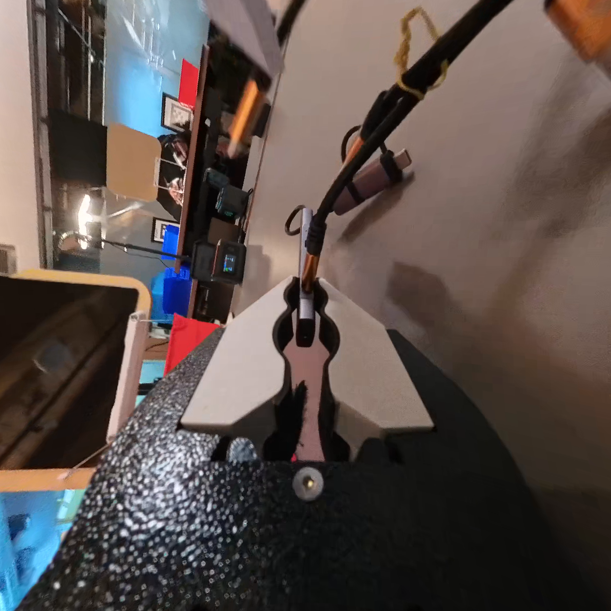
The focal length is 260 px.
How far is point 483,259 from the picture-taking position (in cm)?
9.5

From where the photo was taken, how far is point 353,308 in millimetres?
107

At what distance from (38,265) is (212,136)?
10.612ft

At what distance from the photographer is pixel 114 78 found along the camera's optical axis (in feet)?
9.074

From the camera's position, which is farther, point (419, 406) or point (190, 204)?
point (190, 204)

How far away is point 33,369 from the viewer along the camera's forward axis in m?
0.412

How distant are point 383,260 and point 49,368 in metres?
0.549

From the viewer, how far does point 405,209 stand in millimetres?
134

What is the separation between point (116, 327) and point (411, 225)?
19.79 inches

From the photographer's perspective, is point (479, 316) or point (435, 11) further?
point (435, 11)

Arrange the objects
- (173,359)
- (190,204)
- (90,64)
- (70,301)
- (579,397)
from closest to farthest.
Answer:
(579,397), (173,359), (70,301), (190,204), (90,64)

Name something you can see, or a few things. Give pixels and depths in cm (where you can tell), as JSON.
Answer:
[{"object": "thin grey hub", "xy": [306, 251]}, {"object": "orange plug", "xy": [311, 269], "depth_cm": 11.5}]

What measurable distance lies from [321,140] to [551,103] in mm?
196

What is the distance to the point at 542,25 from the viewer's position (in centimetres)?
8.8

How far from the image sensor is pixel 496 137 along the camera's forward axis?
9.7 centimetres

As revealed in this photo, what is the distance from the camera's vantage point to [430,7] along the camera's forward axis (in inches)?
5.42

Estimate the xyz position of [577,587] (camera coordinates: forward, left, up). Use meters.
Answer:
(0.042, -0.044, -0.046)

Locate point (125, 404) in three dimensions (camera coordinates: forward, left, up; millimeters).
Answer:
(415, 291, -160)
